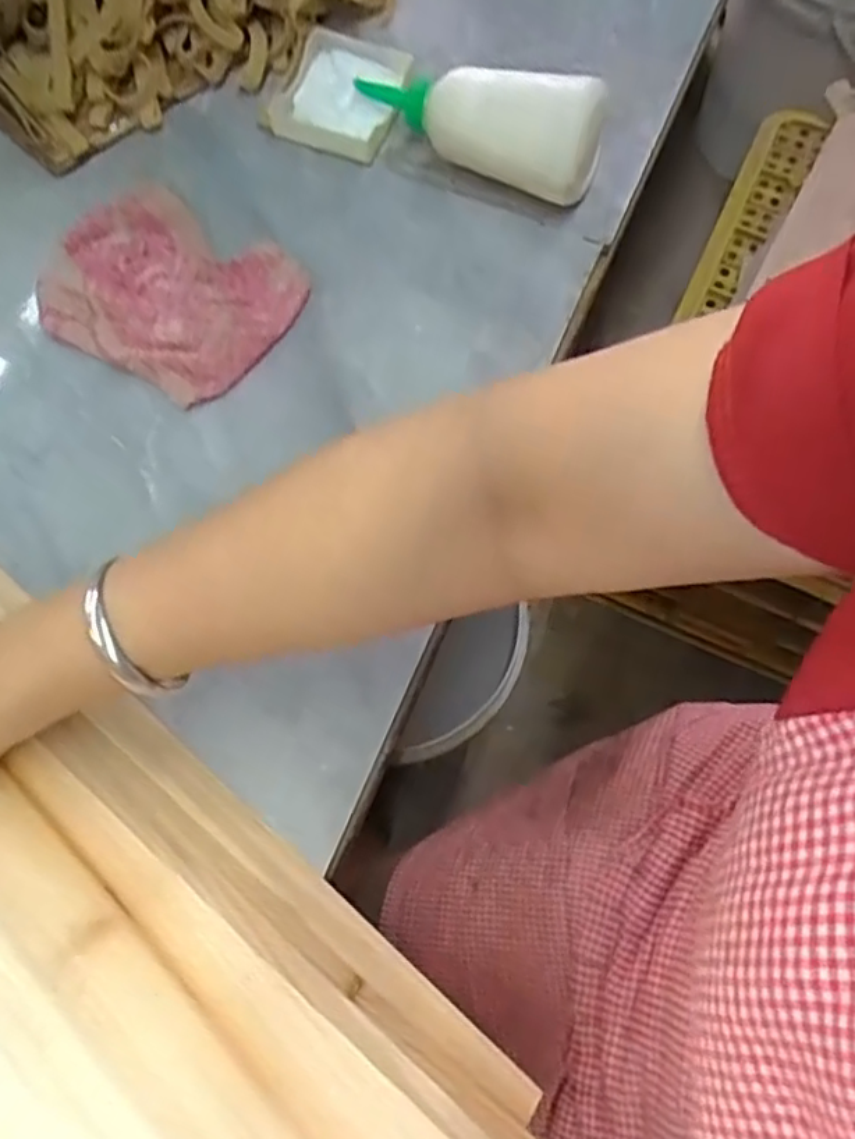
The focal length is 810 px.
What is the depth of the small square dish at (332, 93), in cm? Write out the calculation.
Edge pixels: (271, 97), (387, 135)
True size ~ 7.8 cm
Apparent size = sqrt((387 - 271)**2 + (135 - 97)**2) = 122 px
Depth = focal length * true size / apparent size = 810 * 7.8 / 122 = 51.8 cm
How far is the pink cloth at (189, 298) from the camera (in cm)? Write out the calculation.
Edge pixels: (63, 237), (270, 349)
True size ~ 13.7 cm
Apparent size = sqrt((270 - 63)**2 + (349 - 237)**2) = 235 px
Depth = focal length * true size / apparent size = 810 * 13.7 / 235 = 47.2 cm
